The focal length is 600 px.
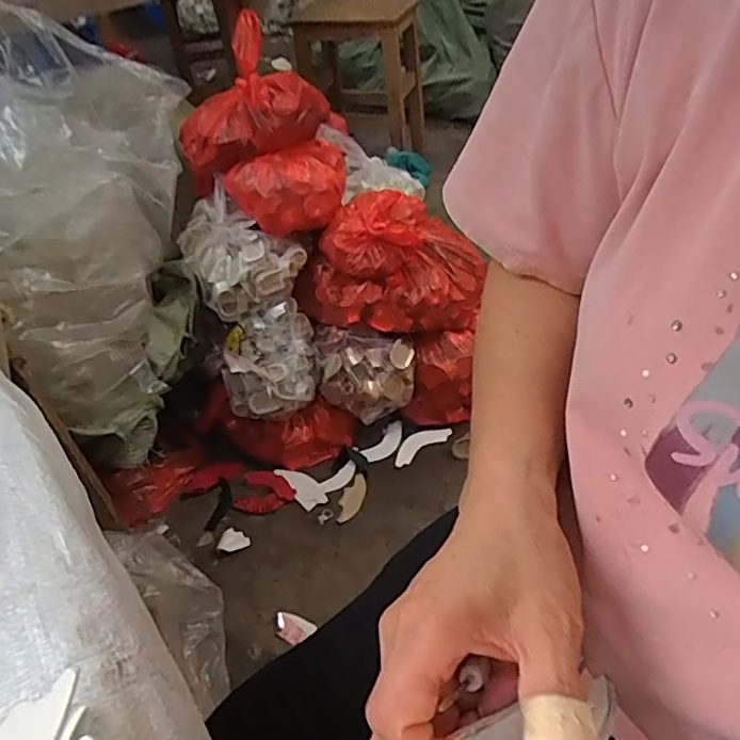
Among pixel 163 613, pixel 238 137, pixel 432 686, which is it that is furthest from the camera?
pixel 238 137

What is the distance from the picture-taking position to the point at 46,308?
2.850ft

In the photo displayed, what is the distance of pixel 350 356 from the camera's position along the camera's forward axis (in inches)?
44.37

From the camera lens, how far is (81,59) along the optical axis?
971mm

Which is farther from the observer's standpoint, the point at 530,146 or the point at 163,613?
the point at 163,613

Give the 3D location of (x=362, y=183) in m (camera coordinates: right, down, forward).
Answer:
(-0.016, -0.370, 1.195)

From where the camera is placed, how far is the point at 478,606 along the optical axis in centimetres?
20.8

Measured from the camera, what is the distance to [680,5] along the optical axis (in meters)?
0.200

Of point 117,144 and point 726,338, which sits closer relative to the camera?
point 726,338

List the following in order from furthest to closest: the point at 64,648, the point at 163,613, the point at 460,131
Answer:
the point at 460,131 → the point at 163,613 → the point at 64,648

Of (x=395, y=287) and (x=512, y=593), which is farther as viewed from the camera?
(x=395, y=287)

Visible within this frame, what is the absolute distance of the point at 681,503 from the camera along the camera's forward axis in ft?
0.705

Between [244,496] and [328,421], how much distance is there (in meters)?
0.214

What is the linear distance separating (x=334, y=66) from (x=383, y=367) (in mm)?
1468

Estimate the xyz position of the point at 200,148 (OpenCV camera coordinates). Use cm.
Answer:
(-30.9, -40.5, 109.9)

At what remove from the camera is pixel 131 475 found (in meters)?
1.087

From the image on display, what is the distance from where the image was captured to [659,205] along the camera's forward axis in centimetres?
21.0

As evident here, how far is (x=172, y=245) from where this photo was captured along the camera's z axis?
1.116 metres

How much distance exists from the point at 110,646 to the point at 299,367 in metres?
0.857

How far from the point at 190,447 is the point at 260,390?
213mm

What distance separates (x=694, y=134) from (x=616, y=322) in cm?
6.8

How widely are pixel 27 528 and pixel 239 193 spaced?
86.5 cm

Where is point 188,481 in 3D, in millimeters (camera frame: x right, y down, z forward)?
(-353, 217, 1167)
